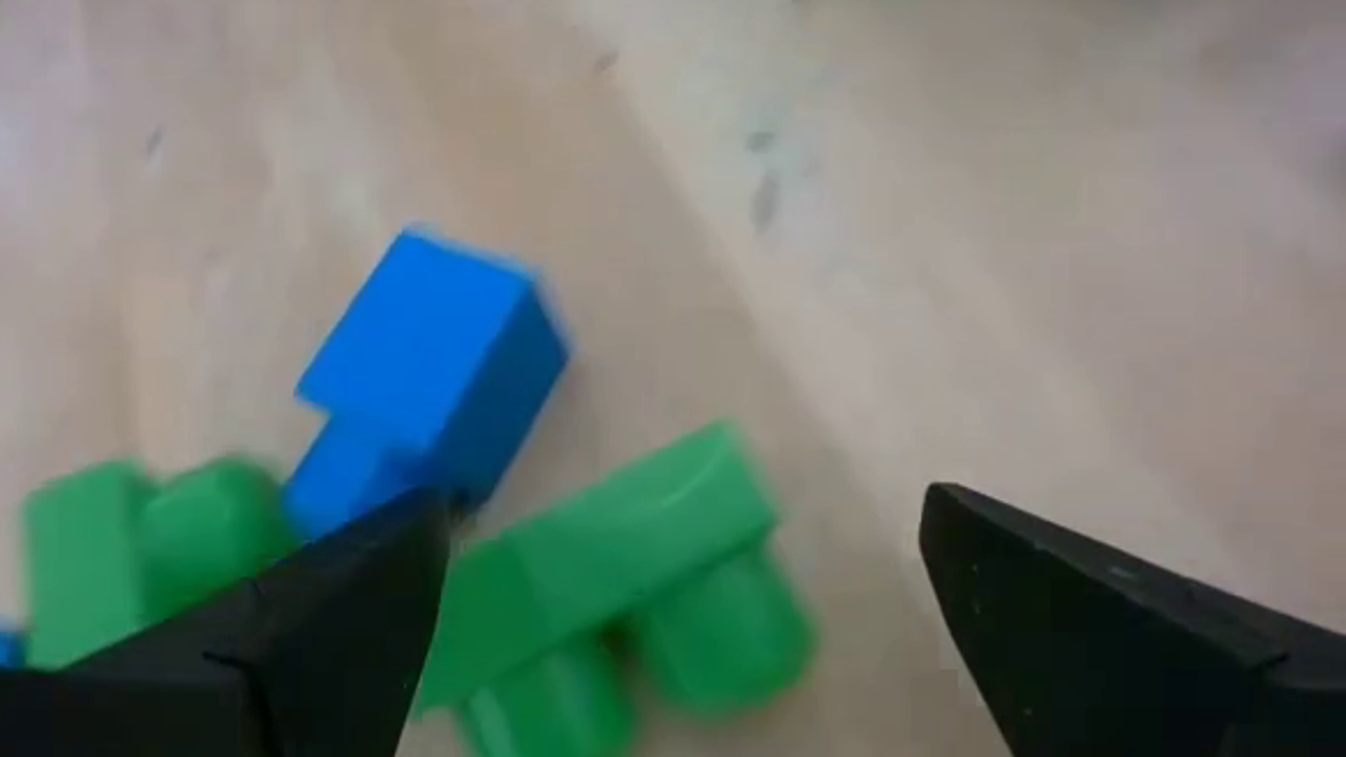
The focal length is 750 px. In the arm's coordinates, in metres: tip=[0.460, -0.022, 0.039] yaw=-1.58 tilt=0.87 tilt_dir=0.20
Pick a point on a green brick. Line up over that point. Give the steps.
Green brick: pixel (642, 573)
Where the gripper would land: (682, 516)
Error right in the image ≈ -0.004 m
Error up in the image ≈ -0.010 m
Image right, in the arm's axes = (cos(yaw), sin(yaw)) = (cos(-1.58), sin(-1.58)) = (-0.009, -1.000)
Image up, in the arm's axes = (-sin(yaw), cos(yaw)) = (1.000, -0.009)
Move = error right · image right + error up · image up = -0.004 · (-0.009, -1.000) + (-0.010) · (1.000, -0.009) = (-0.010, 0.004) m
Goal = tip + move = (0.460, -0.022) + (-0.010, 0.004) = (0.450, -0.018) m
Length of the move = √((-0.010)² + 0.004²) = 0.011 m
Already lined up (within 0.02 m)? 0.011 < 0.02, so yes
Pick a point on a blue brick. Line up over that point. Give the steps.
Blue brick: pixel (435, 370)
Where the gripper would land: (682, 516)
Error right in the image ≈ -0.035 m
Error up in the image ≈ 0.022 m
Image right, in the arm's axes = (cos(yaw), sin(yaw)) = (cos(-1.58), sin(-1.58)) = (-0.009, -1.000)
Image up, in the arm's axes = (-sin(yaw), cos(yaw)) = (1.000, -0.009)
Move = error right · image right + error up · image up = -0.035 · (-0.009, -1.000) + 0.022 · (1.000, -0.009) = (0.022, 0.035) m
Goal = tip + move = (0.460, -0.022) + (0.022, 0.035) = (0.482, 0.013) m
Length of the move = √(0.022² + 0.035²) = 0.041 m
Already lined up (within 0.02 m)? 0.041 ≥ 0.02, so no
